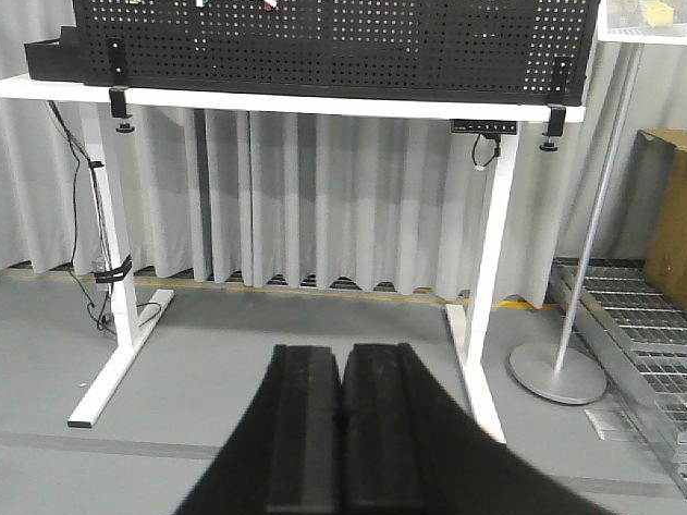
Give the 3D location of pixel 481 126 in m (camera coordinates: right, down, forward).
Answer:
(0.275, -0.261, 1.073)

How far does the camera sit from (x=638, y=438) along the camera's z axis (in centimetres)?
144.4

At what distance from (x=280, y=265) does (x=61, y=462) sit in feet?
3.24

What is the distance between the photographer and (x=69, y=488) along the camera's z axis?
48.36 inches

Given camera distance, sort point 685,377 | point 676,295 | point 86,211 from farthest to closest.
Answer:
1. point 86,211
2. point 676,295
3. point 685,377

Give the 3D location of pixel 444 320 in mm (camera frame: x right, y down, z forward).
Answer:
(361, 226, 1942)

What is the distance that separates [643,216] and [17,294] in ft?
7.62

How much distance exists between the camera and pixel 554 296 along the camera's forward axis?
2.05 meters

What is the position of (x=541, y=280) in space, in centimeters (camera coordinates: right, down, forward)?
(71.5, 8.2, 196.7)

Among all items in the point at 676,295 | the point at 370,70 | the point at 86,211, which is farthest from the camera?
the point at 86,211

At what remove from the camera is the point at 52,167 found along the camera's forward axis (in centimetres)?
193.0

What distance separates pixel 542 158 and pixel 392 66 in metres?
0.96

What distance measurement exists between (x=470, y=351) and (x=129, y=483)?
3.198 feet

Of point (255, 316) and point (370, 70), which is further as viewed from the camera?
point (255, 316)

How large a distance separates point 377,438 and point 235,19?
1.07 meters

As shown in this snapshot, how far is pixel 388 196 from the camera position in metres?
1.92

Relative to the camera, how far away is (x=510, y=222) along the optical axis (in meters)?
1.93

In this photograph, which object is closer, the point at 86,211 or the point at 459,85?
the point at 459,85

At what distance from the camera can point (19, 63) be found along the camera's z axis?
1.78 meters

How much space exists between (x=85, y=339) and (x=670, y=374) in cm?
172.8

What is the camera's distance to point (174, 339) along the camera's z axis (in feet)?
5.79

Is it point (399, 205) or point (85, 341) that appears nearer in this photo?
point (85, 341)

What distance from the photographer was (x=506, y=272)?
2.02 metres
